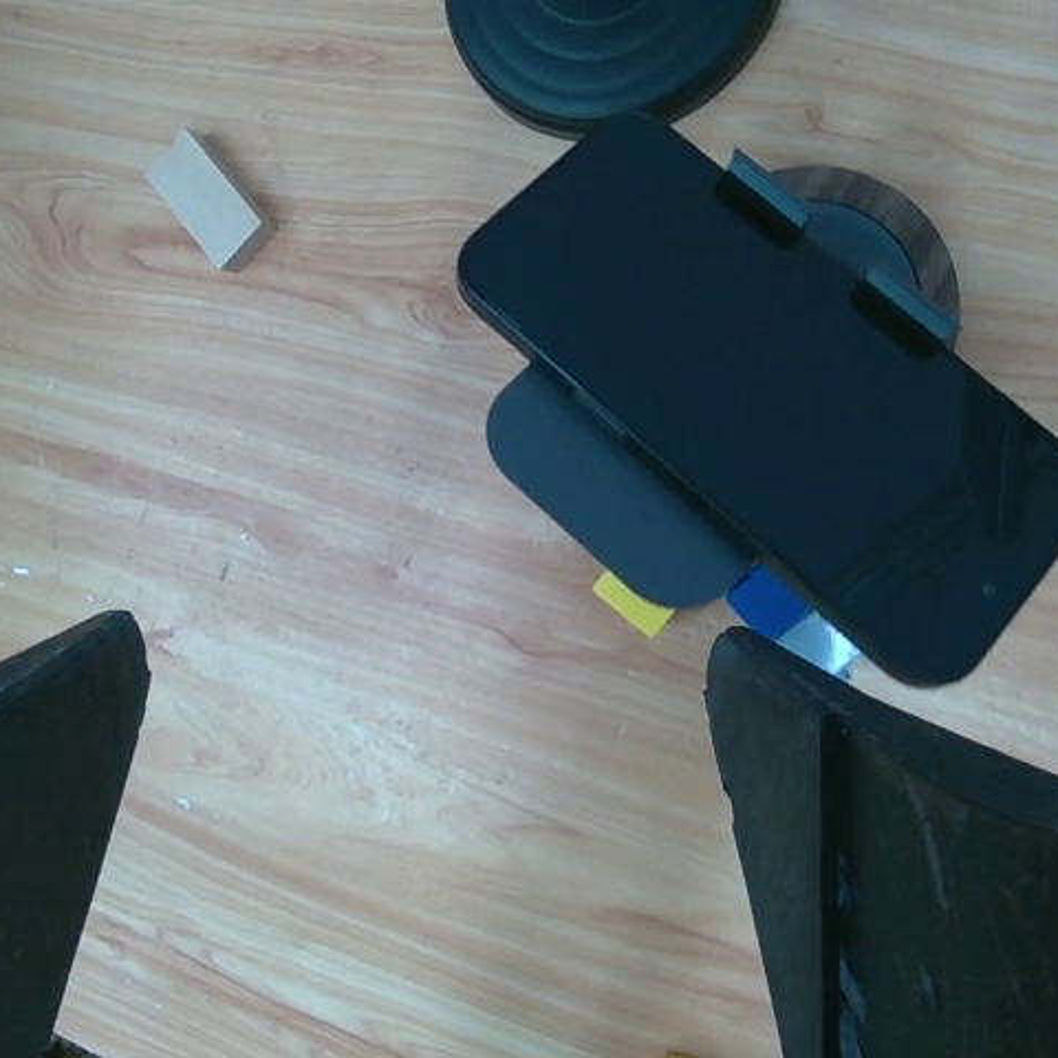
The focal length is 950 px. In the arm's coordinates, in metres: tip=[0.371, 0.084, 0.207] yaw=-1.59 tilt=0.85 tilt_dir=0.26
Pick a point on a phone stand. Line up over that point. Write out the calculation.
Phone stand: pixel (635, 519)
Going straight down, the gripper lands at: (614, 540)
Offset right in the picture ~ 0.024 m
Offset up in the picture ~ 0.014 m
Picture right, in the arm's axes = (cos(yaw), sin(yaw)) = (cos(-1.59), sin(-1.59)) = (-0.019, -1.000)
Picture up, in the arm's axes = (-sin(yaw), cos(yaw)) = (1.000, -0.019)
Move = offset right * picture right + offset up * picture up = 0.024 * (-0.019, -1.000) + 0.014 * (1.000, -0.019) = (0.014, -0.024) m
Goal = tip + move = (0.371, 0.084) + (0.014, -0.024) = (0.385, 0.060) m
Length of the move = sqrt(0.014**2 + (-0.024)**2) = 0.028 m
Lined up before the move (within 0.02 m)? 0.028 >= 0.02, so no
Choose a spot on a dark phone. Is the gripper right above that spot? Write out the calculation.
Dark phone: pixel (849, 446)
Going straight down, the gripper lands at: (614, 540)
Offset right in the picture ~ 0.068 m
Offset up in the picture ~ 0.030 m
Picture right, in the arm's axes = (cos(yaw), sin(yaw)) = (cos(-1.59), sin(-1.59)) = (-0.019, -1.000)
Picture up, in the arm's axes = (-sin(yaw), cos(yaw)) = (1.000, -0.019)
Move = offset right * picture right + offset up * picture up = 0.068 * (-0.019, -1.000) + 0.030 * (1.000, -0.019) = (0.029, -0.069) m
Goal = tip + move = (0.371, 0.084) + (0.029, -0.069) = (0.400, 0.015) m
Length of the move = sqrt(0.029**2 + (-0.069)**2) = 0.075 m
Lined up (within 0.02 m)? 0.075 >= 0.02, so no
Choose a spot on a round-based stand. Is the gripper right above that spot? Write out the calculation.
Round-based stand: pixel (576, 60)
Going straight down, the gripper lands at: (614, 540)
Offset right in the picture ~ -0.009 m
Offset up in the picture ~ 0.156 m
Picture right, in the arm's axes = (cos(yaw), sin(yaw)) = (cos(-1.59), sin(-1.59)) = (-0.019, -1.000)
Picture up, in the arm's axes = (-sin(yaw), cos(yaw)) = (1.000, -0.019)
Move = offset right * picture right + offset up * picture up = -0.009 * (-0.019, -1.000) + 0.156 * (1.000, -0.019) = (0.156, 0.006) m
Goal = tip + move = (0.371, 0.084) + (0.156, 0.006) = (0.527, 0.090) m
Length of the move = sqrt(0.156**2 + 0.006**2) = 0.156 m
Lined up (within 0.02 m)? 0.156 >= 0.02, so no
